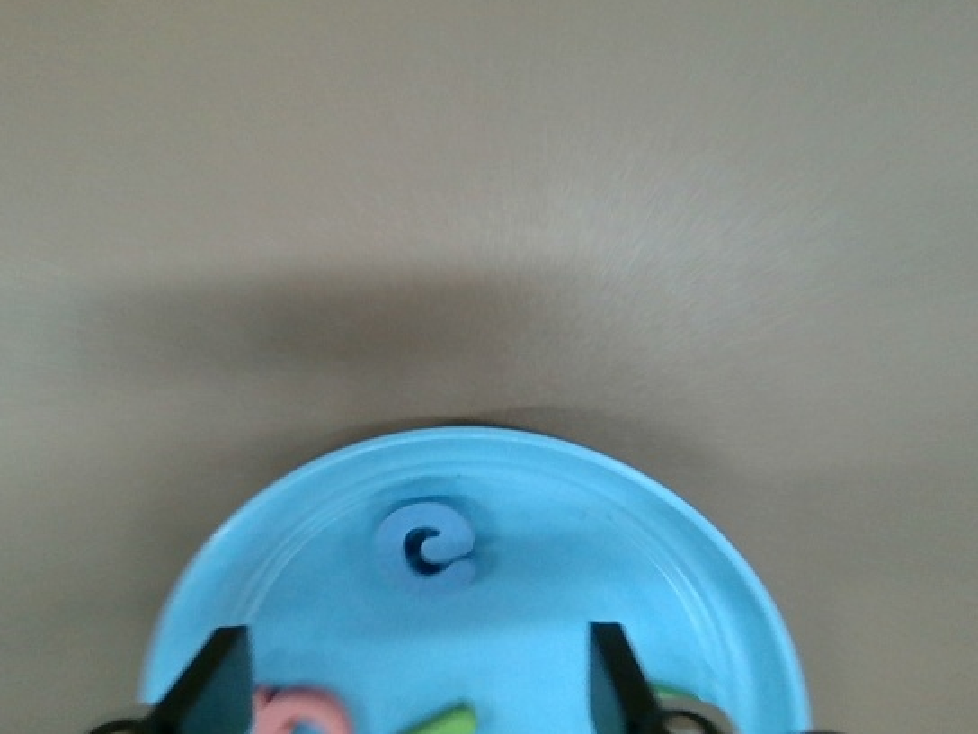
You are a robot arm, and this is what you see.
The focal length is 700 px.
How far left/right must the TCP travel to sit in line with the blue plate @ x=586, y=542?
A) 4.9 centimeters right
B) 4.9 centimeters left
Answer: A
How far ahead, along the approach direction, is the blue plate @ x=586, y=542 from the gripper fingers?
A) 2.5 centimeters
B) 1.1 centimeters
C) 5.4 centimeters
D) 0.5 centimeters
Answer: C
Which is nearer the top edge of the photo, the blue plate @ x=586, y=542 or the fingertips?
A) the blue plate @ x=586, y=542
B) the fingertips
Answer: A
